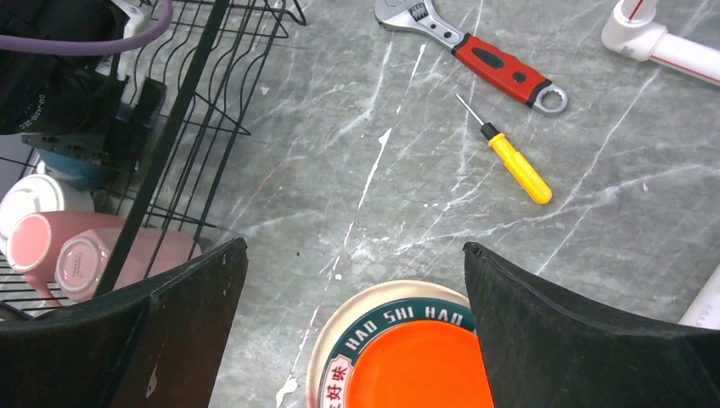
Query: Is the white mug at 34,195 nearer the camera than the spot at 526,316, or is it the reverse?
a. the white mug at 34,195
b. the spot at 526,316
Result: b. the spot at 526,316
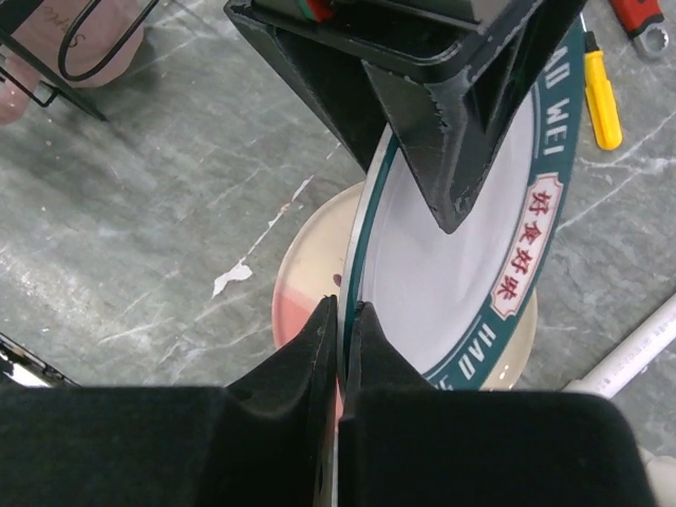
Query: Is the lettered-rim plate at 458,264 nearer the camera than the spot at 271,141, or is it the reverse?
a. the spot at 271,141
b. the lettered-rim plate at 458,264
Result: b. the lettered-rim plate at 458,264
